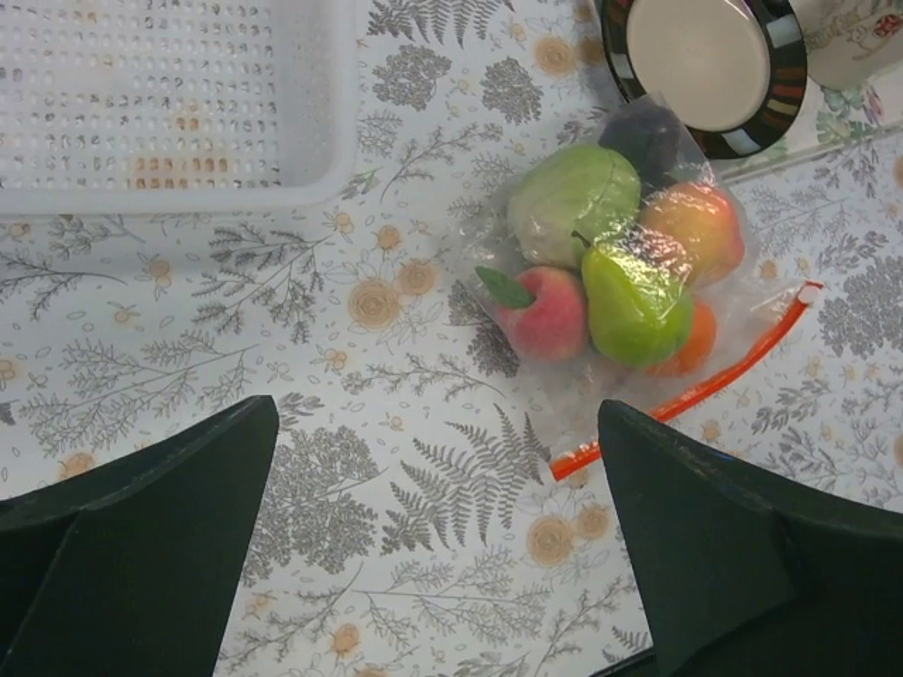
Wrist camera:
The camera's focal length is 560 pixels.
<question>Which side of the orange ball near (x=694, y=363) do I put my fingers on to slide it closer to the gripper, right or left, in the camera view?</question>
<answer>right</answer>
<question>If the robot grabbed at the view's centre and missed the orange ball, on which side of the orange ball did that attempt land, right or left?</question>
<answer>left</answer>
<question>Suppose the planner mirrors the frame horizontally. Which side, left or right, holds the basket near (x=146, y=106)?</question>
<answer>right</answer>
